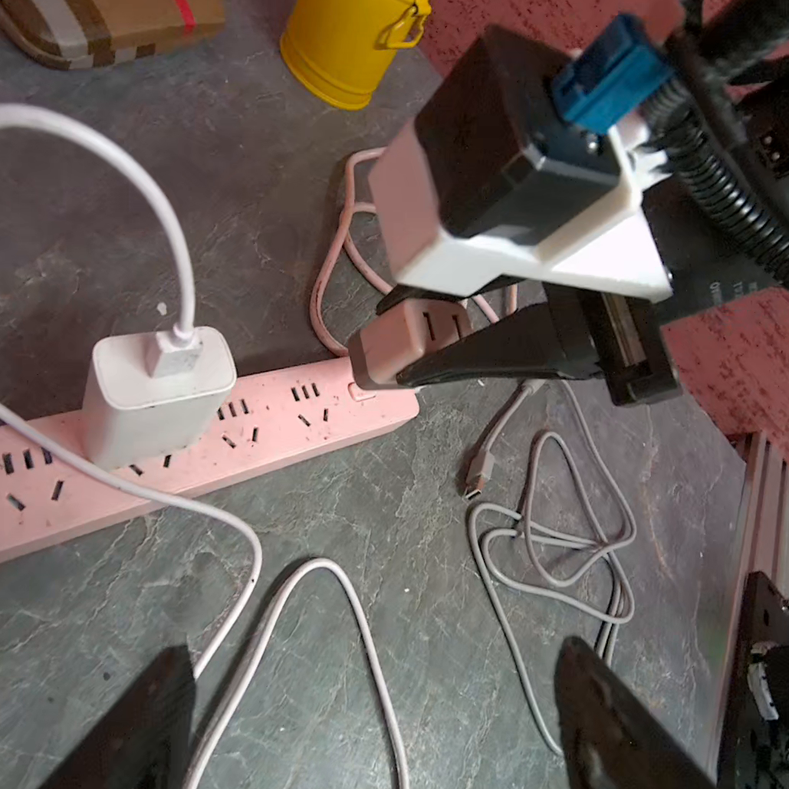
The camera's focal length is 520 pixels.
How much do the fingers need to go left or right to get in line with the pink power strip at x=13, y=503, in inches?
5.2 in left, approximately.

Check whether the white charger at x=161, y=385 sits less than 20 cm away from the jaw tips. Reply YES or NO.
YES

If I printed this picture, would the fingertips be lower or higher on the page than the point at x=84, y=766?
The fingertips are higher in the picture.

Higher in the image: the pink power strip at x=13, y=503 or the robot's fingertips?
The pink power strip at x=13, y=503 is higher in the image.

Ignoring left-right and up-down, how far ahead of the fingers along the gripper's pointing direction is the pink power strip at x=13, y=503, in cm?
8.7 cm.

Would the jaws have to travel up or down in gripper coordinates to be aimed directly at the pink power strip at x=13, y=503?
It's down in the gripper's frame.

